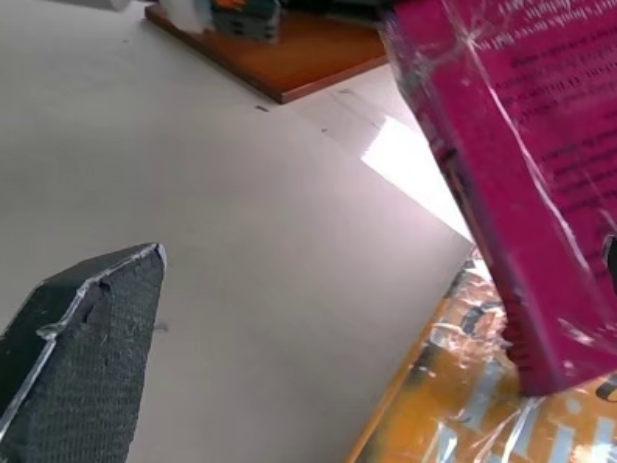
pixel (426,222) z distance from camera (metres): 0.36
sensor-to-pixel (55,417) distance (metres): 0.07
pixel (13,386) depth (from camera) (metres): 0.06
